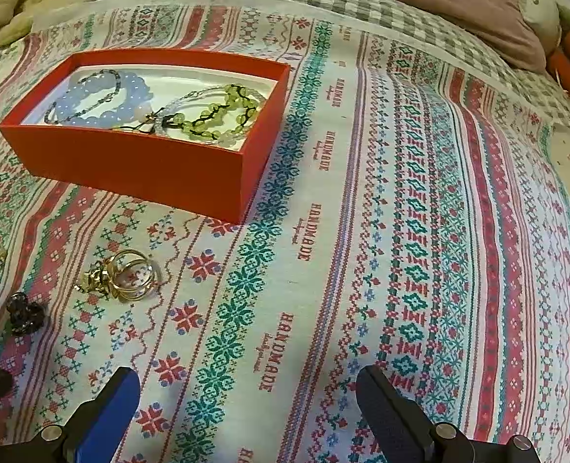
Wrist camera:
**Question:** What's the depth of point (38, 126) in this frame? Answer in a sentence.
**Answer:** The depth of point (38, 126) is 12.2 centimetres.

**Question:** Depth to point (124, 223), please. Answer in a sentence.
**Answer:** Point (124, 223) sits 15.8 centimetres from the camera.

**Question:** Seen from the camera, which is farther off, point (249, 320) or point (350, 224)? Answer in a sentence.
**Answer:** Between point (249, 320) and point (350, 224), the object deeper in the scene is point (350, 224).

